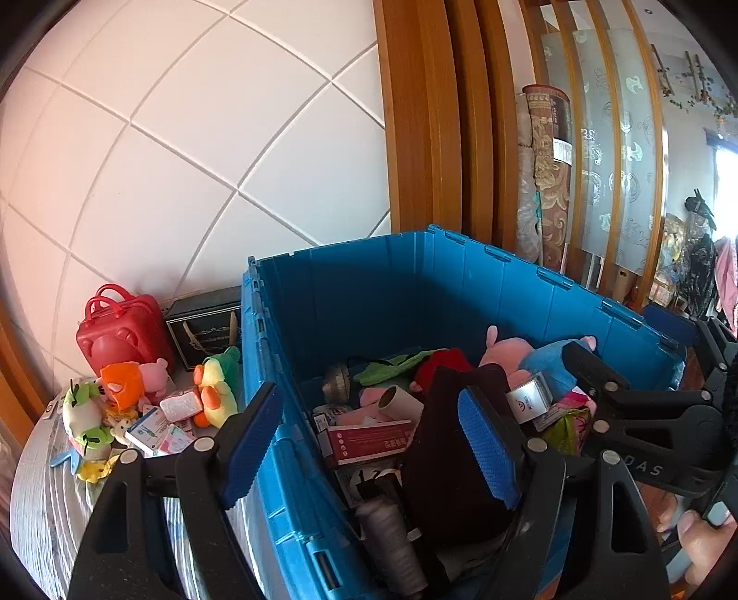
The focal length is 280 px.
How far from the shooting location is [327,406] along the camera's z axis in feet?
1.744

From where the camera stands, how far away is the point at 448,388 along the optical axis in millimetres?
285

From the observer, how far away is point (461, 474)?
0.218 metres

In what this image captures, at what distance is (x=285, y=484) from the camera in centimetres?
12.3

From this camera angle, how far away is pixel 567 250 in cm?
105.0

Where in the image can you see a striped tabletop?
[41,498]

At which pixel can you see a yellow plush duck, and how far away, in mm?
(216,393), 479 mm

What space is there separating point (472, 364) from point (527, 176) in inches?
32.13

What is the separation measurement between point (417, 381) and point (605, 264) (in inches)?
44.71

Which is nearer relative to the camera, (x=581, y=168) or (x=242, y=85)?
(x=242, y=85)

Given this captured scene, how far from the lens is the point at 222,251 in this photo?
2.352 ft

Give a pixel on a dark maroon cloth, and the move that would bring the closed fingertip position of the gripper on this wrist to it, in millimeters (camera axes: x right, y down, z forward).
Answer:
(456, 453), offset (83, 97, 103)

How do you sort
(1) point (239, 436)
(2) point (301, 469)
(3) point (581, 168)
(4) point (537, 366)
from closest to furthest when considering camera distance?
1. (1) point (239, 436)
2. (2) point (301, 469)
3. (4) point (537, 366)
4. (3) point (581, 168)

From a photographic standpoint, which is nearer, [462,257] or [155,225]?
[462,257]

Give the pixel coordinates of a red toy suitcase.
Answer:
(122, 333)

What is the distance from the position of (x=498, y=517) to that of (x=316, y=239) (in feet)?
2.617

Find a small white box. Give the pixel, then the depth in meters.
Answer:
(530, 399), 0.235 meters

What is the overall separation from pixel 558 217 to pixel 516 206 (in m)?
0.228

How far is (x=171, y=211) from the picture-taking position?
0.604 meters

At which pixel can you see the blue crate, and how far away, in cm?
(369, 295), 61.4 cm

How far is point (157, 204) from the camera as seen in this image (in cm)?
57.6

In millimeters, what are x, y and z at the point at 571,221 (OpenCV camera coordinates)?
(945, -418, 1014)

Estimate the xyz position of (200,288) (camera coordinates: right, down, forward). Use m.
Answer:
(-0.491, -0.069, 0.728)
